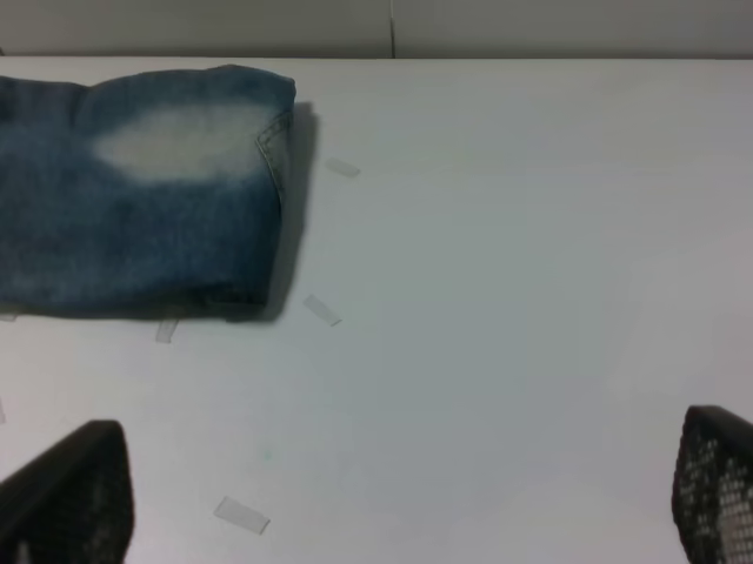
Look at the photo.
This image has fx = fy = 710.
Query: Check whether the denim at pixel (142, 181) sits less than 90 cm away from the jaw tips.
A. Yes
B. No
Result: A.
